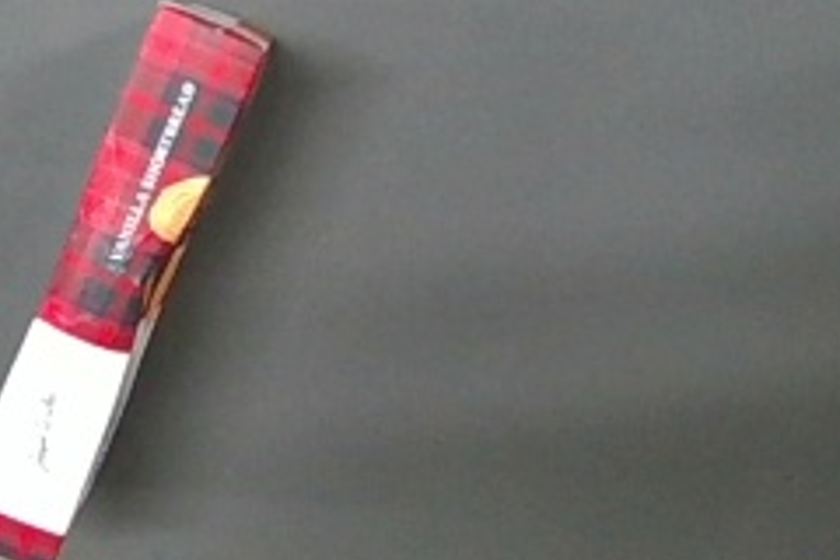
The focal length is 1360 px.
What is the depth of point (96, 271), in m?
0.48
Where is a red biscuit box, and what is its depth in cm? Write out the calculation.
Pixel: (120, 281)
Opposite edges: (56, 264), (160, 307)
Size in the image = sqrt((160 - 56)**2 + (307 - 264)**2) = 113 px
True size ~ 4.1 cm
Depth = focal length * true size / size in the image = 1360 * 4.1 / 113 = 49.3 cm
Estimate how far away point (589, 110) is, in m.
0.55
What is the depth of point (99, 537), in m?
0.58
